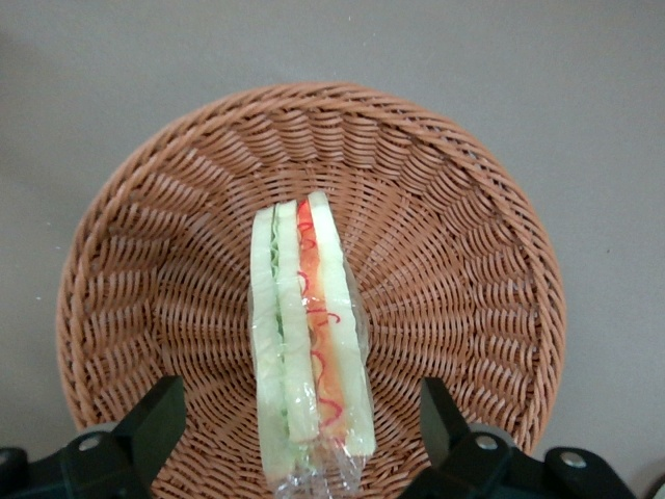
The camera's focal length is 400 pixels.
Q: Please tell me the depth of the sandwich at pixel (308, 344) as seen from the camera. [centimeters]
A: Close to 18.4 cm.
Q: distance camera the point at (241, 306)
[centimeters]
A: I'd say 26.9 cm.
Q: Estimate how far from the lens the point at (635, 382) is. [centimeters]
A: The camera is 30.1 cm from the point at (635, 382).
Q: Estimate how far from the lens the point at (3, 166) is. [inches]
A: That's 10.6 in.
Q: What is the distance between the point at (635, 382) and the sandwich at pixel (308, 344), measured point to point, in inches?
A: The distance is about 10.7 in.
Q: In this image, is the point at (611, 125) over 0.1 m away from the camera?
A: Yes
